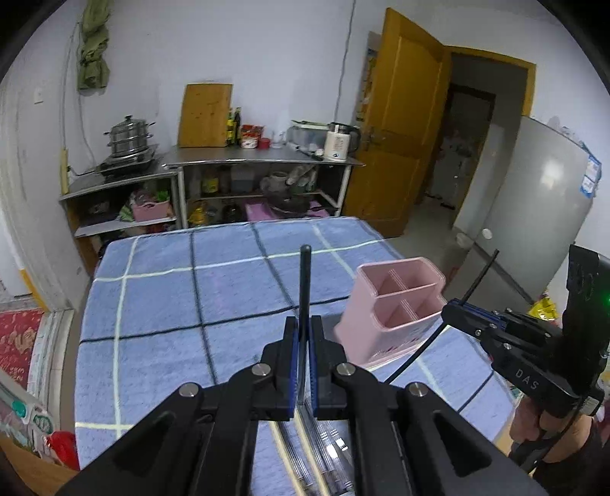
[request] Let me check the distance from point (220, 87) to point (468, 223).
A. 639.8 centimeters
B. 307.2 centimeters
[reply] B. 307.2 centimeters
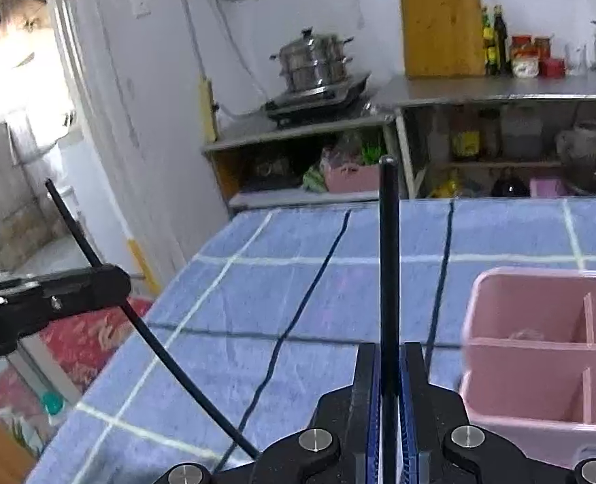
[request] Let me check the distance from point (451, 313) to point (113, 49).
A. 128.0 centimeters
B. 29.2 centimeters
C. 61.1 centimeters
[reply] A. 128.0 centimeters
